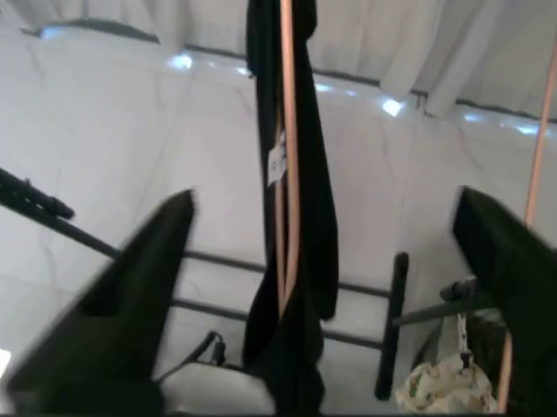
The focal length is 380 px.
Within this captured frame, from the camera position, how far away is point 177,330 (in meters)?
1.073

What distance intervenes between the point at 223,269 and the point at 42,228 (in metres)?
0.574

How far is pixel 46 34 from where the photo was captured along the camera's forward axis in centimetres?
142.4

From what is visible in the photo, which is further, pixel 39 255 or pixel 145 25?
pixel 145 25

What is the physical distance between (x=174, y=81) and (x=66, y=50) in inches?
16.85

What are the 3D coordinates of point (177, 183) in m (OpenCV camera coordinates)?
(-0.317, -0.080, 1.221)

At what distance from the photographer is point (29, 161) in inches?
49.82

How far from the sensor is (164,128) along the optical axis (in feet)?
4.219

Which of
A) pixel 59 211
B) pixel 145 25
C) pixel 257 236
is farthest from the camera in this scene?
pixel 145 25

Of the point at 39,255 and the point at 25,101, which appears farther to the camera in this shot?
the point at 25,101

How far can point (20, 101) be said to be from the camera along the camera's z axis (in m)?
1.340

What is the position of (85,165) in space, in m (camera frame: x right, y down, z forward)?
(-0.623, -0.138, 1.254)

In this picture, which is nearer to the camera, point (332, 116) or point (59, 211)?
point (59, 211)

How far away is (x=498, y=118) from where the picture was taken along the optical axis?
1234 mm

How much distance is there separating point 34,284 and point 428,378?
3.569 feet

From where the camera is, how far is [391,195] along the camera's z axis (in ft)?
3.862

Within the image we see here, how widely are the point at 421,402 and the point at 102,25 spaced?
1537 millimetres

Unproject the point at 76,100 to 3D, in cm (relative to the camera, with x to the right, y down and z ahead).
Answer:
(-69.2, -37.3, 133.4)

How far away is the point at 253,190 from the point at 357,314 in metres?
0.485

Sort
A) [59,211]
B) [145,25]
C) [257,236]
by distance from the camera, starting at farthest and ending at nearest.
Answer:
[145,25]
[257,236]
[59,211]

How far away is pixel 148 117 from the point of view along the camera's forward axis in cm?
130.2

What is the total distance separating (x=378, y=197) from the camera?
3.859 feet

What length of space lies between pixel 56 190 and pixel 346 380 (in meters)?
1.047
